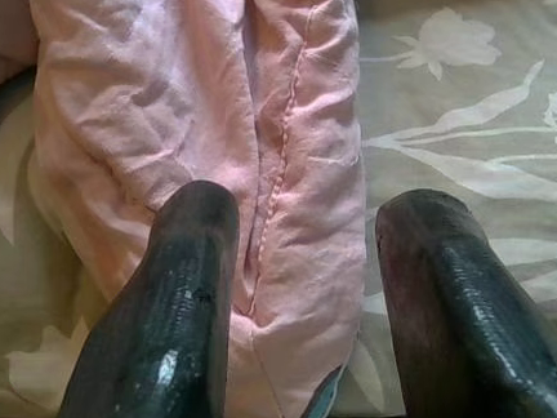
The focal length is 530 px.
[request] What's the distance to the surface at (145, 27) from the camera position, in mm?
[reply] That's 210 millimeters.
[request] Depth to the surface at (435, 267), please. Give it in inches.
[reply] Close to 3.0 inches.
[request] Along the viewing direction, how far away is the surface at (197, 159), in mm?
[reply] That's 213 millimeters.
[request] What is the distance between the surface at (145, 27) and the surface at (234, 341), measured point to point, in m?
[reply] approx 0.132 meters
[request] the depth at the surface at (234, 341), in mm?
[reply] The camera is 209 millimeters from the surface at (234, 341).
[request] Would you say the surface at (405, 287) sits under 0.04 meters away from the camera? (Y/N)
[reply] N
